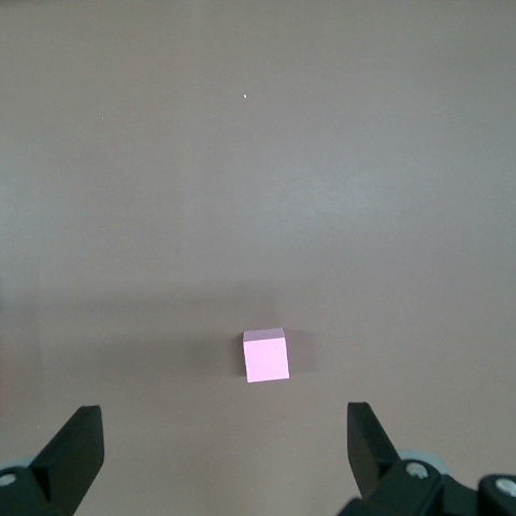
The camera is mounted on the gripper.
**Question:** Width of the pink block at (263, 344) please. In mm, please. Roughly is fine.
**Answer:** The real-world width of the pink block at (263, 344) is close to 58 mm.

